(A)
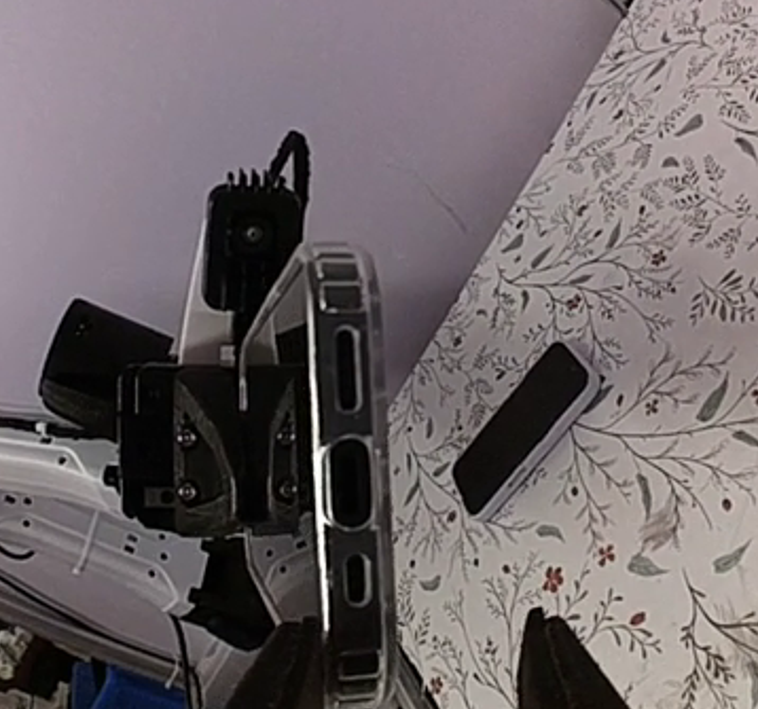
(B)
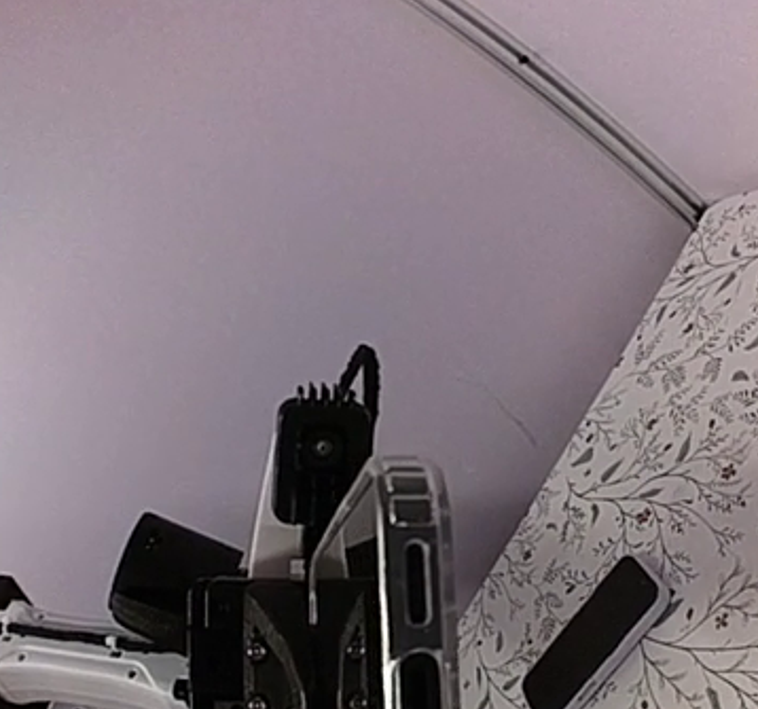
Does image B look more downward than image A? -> no
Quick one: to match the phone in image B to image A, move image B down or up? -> up
